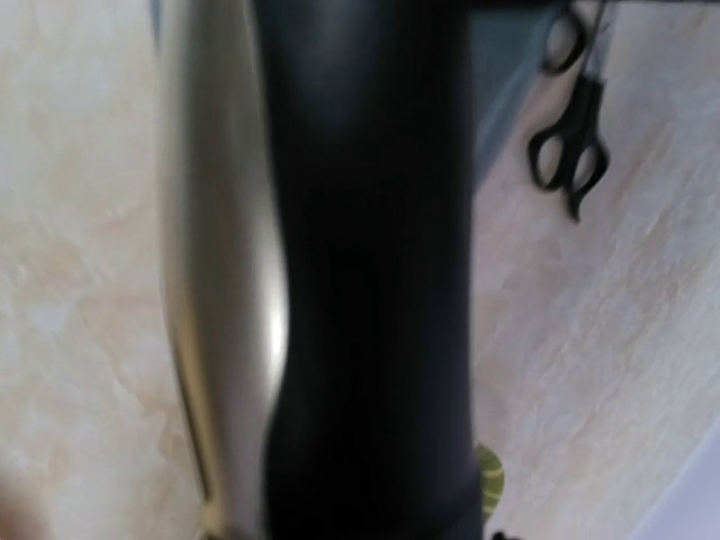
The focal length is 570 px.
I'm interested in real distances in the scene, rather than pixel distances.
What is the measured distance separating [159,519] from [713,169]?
1.259 ft

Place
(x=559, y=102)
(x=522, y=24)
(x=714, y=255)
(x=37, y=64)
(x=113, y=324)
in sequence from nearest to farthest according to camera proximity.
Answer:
1. (x=37, y=64)
2. (x=113, y=324)
3. (x=522, y=24)
4. (x=559, y=102)
5. (x=714, y=255)

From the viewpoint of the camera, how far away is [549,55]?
247 mm

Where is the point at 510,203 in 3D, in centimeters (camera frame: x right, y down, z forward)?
(7.5, -3.2, 26.9)

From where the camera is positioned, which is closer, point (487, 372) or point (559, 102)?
point (559, 102)

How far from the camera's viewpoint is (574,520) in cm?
43.1

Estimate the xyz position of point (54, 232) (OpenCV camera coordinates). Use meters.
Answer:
(-0.105, -0.013, 0.188)

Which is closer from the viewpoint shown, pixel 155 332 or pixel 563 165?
pixel 155 332

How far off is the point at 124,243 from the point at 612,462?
39.6cm

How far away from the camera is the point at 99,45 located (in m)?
0.172

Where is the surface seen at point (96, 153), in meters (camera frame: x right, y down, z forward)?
(-0.088, -0.040, 0.185)

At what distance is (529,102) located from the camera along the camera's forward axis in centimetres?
25.2

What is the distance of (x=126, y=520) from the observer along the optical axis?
0.246 metres

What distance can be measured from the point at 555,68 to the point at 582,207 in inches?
3.07

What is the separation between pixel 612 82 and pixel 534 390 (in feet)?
0.596

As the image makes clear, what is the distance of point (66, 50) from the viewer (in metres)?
0.168

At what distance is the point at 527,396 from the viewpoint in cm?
33.3

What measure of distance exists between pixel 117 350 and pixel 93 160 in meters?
0.075

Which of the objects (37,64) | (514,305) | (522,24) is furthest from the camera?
(514,305)

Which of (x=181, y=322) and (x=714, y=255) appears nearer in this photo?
(x=181, y=322)

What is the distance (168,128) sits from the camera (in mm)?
192

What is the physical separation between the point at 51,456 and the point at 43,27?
168mm

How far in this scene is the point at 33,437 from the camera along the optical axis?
0.212 meters
